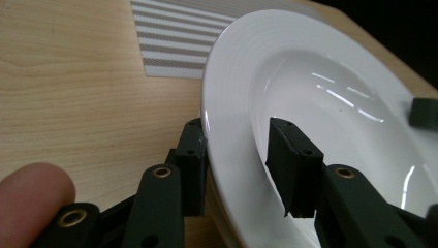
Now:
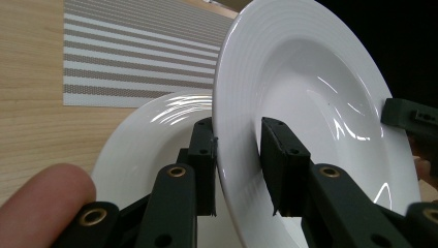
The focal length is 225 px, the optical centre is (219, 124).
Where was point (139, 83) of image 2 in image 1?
[203, 57]
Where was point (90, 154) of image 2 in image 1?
[175, 118]
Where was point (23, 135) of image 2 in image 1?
[120, 100]
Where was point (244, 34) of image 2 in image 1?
moved
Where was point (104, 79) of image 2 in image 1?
[174, 53]
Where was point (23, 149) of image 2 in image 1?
[123, 111]
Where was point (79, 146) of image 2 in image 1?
[165, 110]
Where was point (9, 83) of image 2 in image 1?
[102, 57]
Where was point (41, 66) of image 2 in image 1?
[122, 43]
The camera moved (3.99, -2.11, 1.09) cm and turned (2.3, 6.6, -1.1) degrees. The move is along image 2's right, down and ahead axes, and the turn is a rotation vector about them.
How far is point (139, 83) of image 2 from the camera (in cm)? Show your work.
In image 1: (203, 57)
Lens distortion: small
Corrected for the turn = (203, 57) rotated by (-2.3, -6.6, 1.1) degrees = (178, 65)
Disparity in x = 178 - 139 = 39 px
Pixels from centre = 178 - 219 = -41 px
Depth = (focal length * move right - pixels from centre * move ahead) / disparity = (225 * 3.99 - (-41) * 1.09) / 39 = (897.75 - (-44.69)) / 39 = 942.44 / 39 = 24.2 cm
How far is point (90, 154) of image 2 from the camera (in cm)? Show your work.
In image 1: (175, 118)
Lens distortion: small
Corrected for the turn = (175, 118) rotated by (-2.3, -6.6, 1.1) degrees = (147, 126)
Disparity in x = 147 - 90 = 57 px
Pixels from centre = 147 - 219 = -72 px
Depth = (focal length * move right - pixels from centre * move ahead) / disparity = (225 * 3.99 - (-72) * 1.09) / 57 = (897.75 - (-78.48)) / 57 = 976.23 / 57 = 17.1 cm
